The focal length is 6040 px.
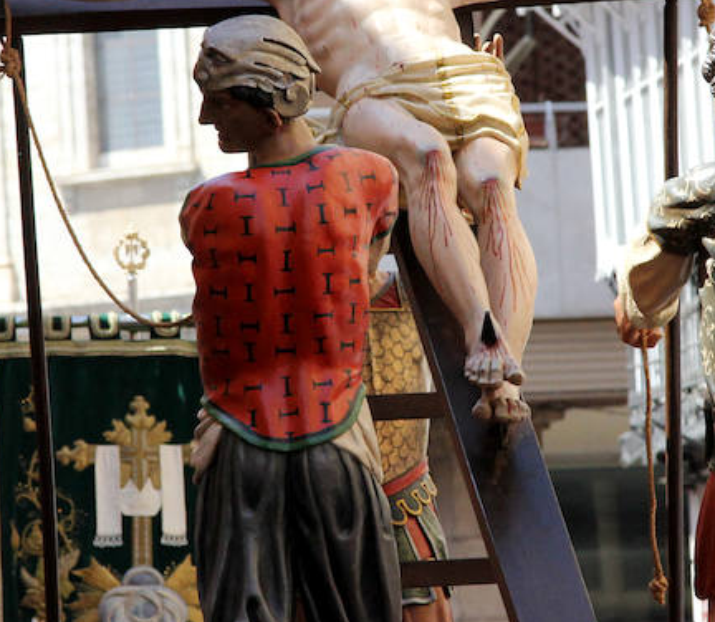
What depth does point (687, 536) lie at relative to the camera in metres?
37.8

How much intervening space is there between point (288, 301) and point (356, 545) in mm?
497

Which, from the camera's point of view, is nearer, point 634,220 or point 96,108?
point 634,220

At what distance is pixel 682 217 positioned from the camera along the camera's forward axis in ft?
41.1

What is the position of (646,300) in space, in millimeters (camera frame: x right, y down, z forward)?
(612, -23, 12794)

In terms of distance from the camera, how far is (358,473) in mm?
11389

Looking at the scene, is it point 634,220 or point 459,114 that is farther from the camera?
point 634,220

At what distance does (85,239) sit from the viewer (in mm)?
77828

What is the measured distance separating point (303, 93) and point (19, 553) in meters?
16.6

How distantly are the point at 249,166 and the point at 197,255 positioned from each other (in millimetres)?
257

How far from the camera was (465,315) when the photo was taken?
495 inches

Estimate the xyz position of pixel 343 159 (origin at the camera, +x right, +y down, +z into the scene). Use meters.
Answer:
(-0.03, -0.29, 11.59)

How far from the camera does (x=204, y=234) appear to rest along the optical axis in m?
11.5

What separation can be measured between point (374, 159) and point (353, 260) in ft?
0.93

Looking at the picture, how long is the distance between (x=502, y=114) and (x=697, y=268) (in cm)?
65

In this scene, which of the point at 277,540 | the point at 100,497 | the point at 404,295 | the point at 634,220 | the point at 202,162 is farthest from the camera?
the point at 202,162

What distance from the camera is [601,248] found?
40.0 m

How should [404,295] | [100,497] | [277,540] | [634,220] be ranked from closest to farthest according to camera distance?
1. [277,540]
2. [404,295]
3. [100,497]
4. [634,220]

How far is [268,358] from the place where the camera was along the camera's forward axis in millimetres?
11433

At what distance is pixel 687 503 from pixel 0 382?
1006 cm

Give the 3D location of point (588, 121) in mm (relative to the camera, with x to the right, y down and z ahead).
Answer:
(1706, -1400, 44630)

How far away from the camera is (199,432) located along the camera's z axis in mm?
11496
